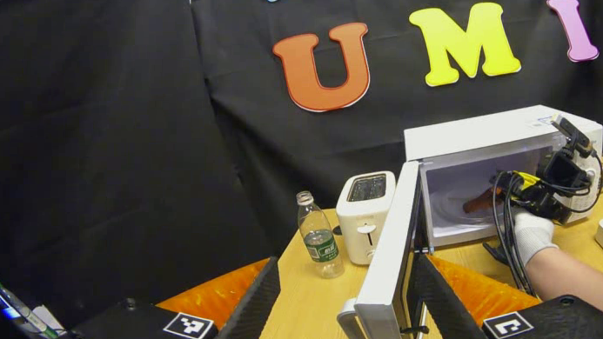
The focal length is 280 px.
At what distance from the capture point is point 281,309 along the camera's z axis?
18.85 inches

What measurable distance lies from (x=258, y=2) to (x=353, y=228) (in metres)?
0.851

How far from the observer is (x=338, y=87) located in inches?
31.96

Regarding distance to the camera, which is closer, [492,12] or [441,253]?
[441,253]

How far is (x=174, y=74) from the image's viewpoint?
768mm

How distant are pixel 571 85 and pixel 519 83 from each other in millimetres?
225

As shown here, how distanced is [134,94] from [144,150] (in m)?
0.184

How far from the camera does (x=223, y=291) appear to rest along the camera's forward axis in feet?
0.369

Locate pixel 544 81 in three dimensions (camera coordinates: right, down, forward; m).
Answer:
(0.789, -0.313, 0.607)

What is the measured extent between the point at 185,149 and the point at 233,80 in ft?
0.986

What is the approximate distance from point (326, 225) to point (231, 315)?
42.3 centimetres

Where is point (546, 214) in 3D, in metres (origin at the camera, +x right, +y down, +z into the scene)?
(0.319, 0.082, 0.259)

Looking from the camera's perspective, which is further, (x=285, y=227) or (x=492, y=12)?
(x=285, y=227)

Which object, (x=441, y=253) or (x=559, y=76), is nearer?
(x=441, y=253)

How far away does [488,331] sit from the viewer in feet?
0.199

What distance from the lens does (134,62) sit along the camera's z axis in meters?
0.661

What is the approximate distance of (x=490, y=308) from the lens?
0.251ft

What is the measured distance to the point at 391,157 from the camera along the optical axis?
0.835 metres

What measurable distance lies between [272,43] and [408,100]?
48.8 centimetres

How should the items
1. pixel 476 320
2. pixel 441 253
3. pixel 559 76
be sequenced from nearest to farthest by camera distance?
1. pixel 476 320
2. pixel 441 253
3. pixel 559 76

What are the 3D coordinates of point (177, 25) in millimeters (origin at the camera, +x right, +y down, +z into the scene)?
(-448, -524, 758)

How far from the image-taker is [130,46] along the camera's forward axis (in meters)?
0.643

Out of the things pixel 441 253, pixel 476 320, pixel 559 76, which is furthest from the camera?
pixel 559 76
